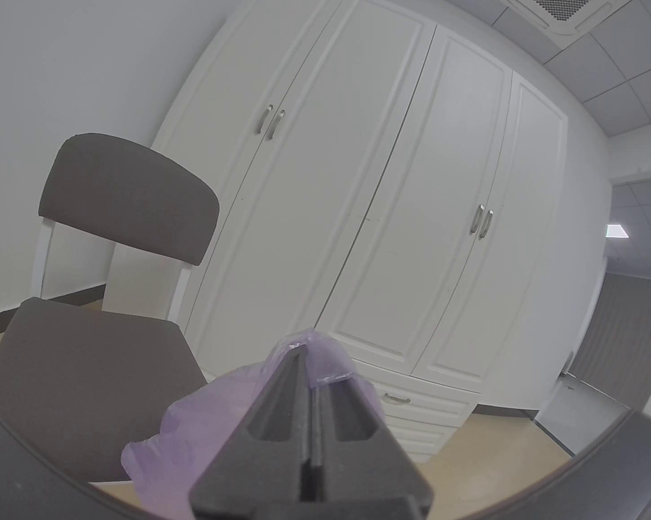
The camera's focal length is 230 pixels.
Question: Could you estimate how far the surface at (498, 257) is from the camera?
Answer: 758 mm

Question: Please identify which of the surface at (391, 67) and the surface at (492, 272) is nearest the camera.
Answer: The surface at (391, 67)

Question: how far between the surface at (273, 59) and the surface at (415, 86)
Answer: 516 mm

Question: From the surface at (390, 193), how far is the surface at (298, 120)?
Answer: 377 mm

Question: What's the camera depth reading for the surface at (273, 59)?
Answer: 623 mm

